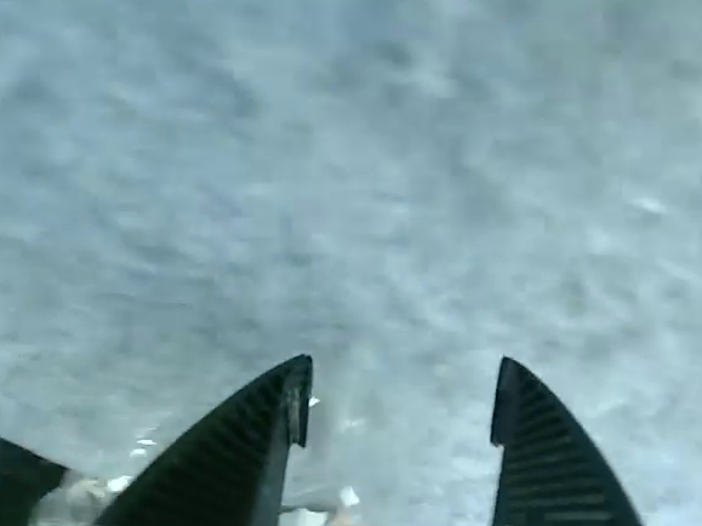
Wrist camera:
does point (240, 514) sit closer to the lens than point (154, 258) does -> yes
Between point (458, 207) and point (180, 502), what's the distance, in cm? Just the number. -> 7.6
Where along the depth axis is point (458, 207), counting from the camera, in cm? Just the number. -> 11.6
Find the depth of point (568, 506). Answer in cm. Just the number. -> 8.2
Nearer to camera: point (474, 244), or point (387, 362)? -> point (474, 244)
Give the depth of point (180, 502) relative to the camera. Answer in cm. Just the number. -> 8.4
